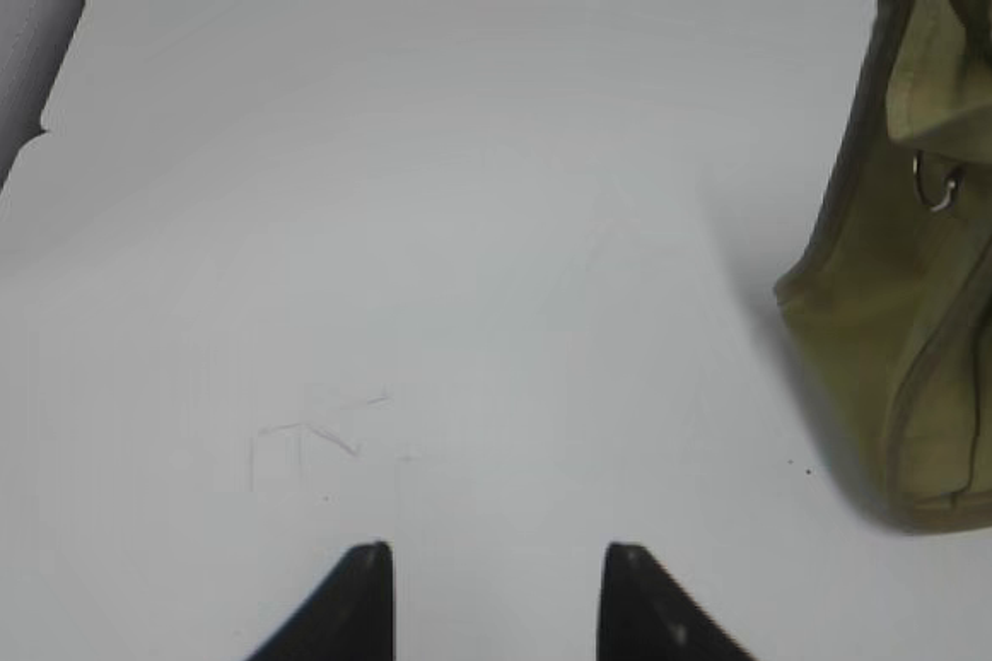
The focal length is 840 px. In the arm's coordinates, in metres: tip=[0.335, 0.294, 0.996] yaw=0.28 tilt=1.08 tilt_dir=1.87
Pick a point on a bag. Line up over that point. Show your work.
Bag: at (927, 327)
Where the gripper would land: below the image
Offset right in the image ≈ 0.153 m
Offset up in the image ≈ 0.162 m
Image right, in the arm's axes = (cos(yaw), sin(yaw)) = (cos(0.28), sin(0.28)) = (0.961, 0.276)
Image up, in the arm's axes = (-sin(yaw), cos(yaw)) = (-0.276, 0.961)
Move = offset right × image right + offset up × image up = 0.153 × (0.961, 0.276) + 0.162 × (-0.276, 0.961) = (0.102, 0.198) m
Target = tip + move = (0.335, 0.294) + (0.102, 0.198) = (0.437, 0.492) m
Distance to move = √(0.102² + 0.198²) = 0.223 m
Lined up to begin with (within 0.02 m)? 0.223 ≥ 0.02, so no
